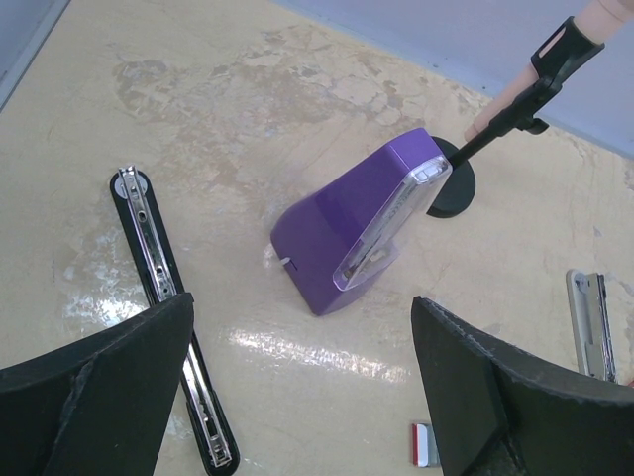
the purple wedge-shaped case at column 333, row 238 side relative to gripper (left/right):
right
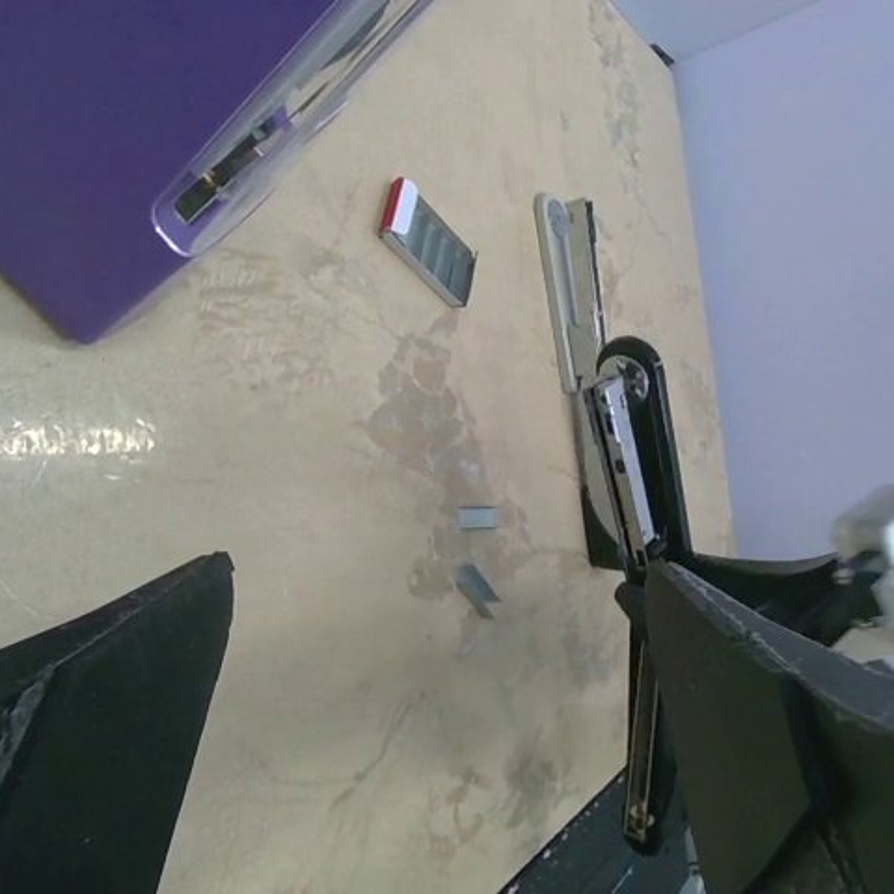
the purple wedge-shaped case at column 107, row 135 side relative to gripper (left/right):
left
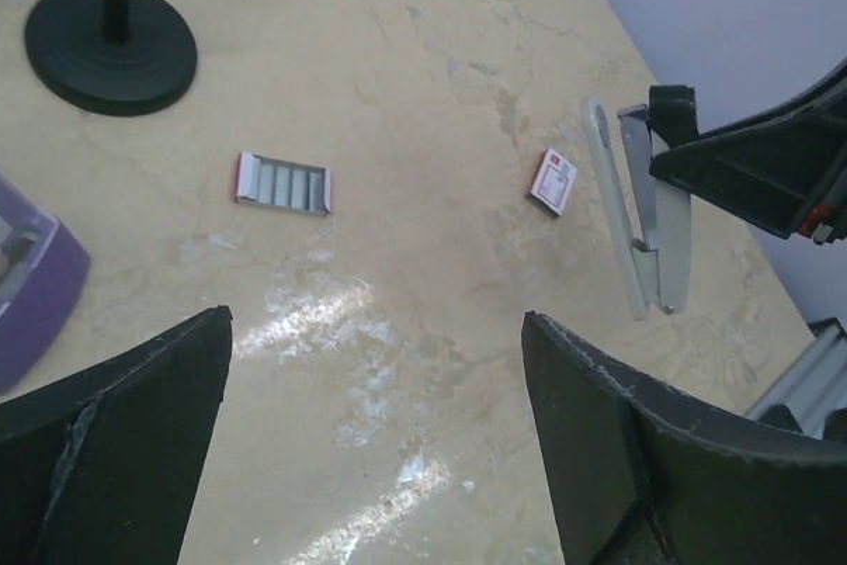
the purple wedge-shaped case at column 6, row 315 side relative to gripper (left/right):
left
